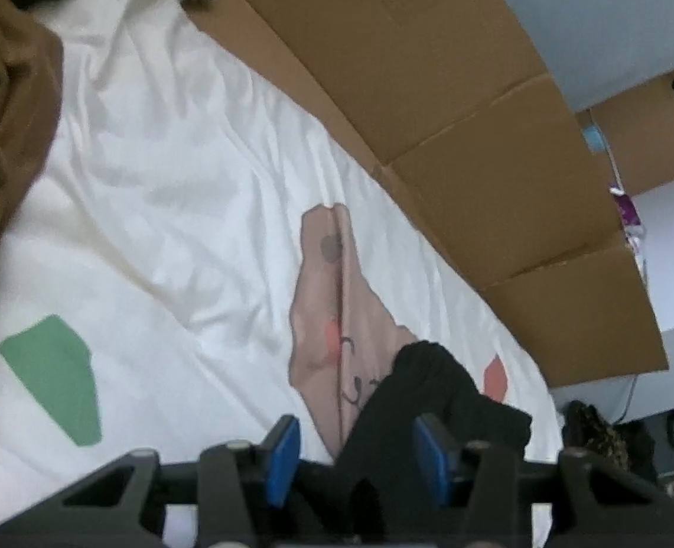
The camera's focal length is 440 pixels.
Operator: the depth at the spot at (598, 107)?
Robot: The camera is 63.4 cm from the spot at (598, 107).
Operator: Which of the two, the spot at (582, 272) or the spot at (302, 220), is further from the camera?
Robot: The more distant is the spot at (582, 272).
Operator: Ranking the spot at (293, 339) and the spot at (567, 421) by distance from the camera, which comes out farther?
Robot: That's the spot at (567, 421).
